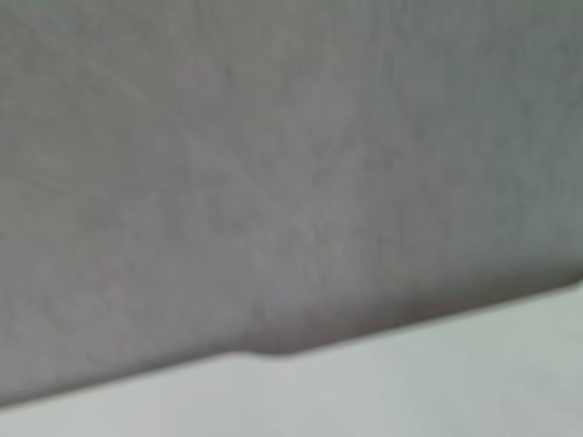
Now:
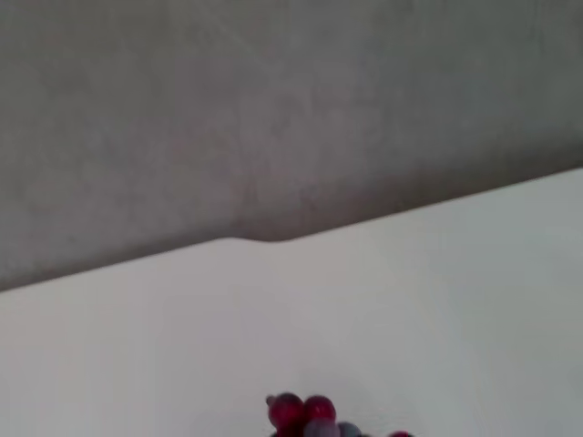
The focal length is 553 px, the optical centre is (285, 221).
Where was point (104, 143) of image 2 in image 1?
[130, 281]
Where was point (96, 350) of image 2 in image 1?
out of view
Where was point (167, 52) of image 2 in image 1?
[190, 205]
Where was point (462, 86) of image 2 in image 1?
[447, 233]
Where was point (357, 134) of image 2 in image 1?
[355, 272]
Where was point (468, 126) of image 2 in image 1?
[456, 266]
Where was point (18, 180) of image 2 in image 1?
[51, 314]
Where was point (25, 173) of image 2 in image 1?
[59, 307]
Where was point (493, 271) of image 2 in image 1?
[486, 405]
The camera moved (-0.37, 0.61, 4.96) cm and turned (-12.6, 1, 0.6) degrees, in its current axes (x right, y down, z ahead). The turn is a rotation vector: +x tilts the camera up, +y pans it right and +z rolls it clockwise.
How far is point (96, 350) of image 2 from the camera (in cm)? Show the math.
Match in image 1: out of view, so can't triangulate
Estimated depth ≈ 39.5 cm
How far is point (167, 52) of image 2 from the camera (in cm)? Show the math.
Match in image 1: (190, 205)
Lens distortion: small
With the camera's turn undone = (190, 205) rotated by (12.6, -1, -0.6) degrees = (176, 81)
Disparity in y = 81 − 52 = 29 px
Pixels from centre = 81 − 221 = -140 px
Depth = (focal length × move down − pixels from centre × move ahead) / disparity = (553 × 0.61 − (-140) × 4.96) / 29 = (337.33 − (-694.4)) / 29 = 1031.73 / 29 = 35.6 cm
